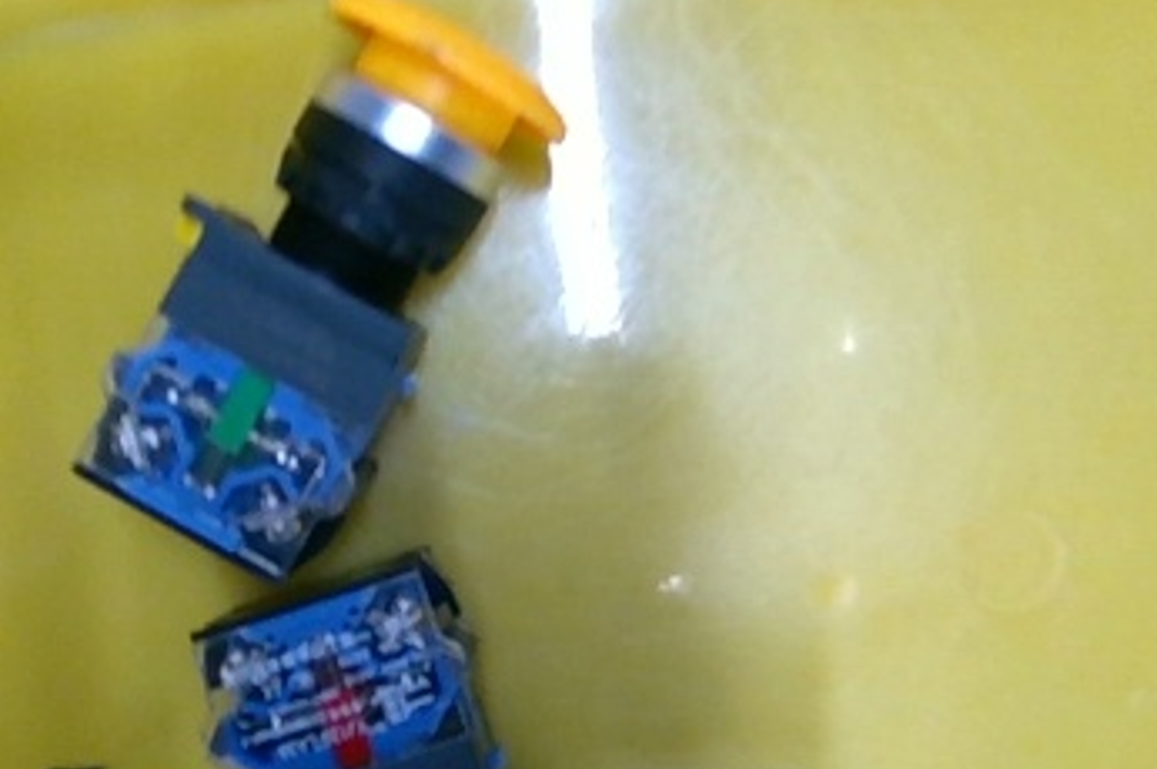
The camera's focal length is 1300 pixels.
> Horizontal direction for moving the yellow tray @ 1004,399 to the orange-yellow cap @ 419,58? (left/right)
left
> Which way does the orange-yellow cap @ 419,58 have to go in the picture to reach the yellow tray @ 1004,399? Up or down?
down
